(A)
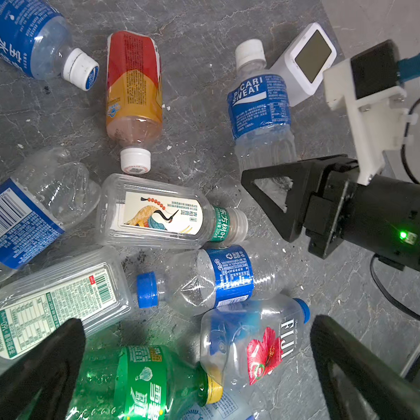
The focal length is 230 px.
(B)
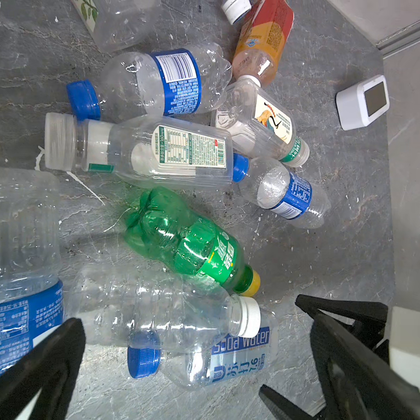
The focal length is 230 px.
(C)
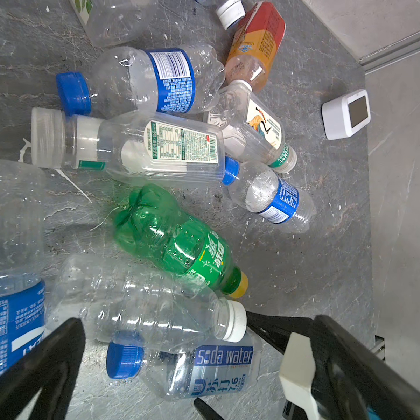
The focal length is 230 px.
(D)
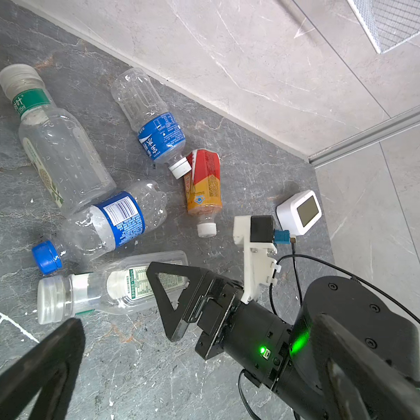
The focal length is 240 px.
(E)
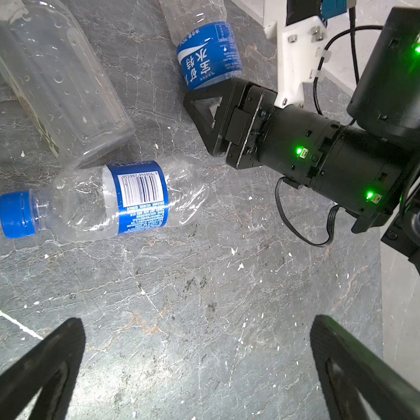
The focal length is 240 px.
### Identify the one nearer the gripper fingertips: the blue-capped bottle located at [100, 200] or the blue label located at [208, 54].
the blue-capped bottle

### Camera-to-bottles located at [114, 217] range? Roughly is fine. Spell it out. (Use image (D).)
twenty-seven centimetres

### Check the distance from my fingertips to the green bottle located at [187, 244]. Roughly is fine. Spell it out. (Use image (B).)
eleven centimetres

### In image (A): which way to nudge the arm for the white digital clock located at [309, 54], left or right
right

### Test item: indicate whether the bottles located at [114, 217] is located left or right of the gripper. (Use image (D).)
left

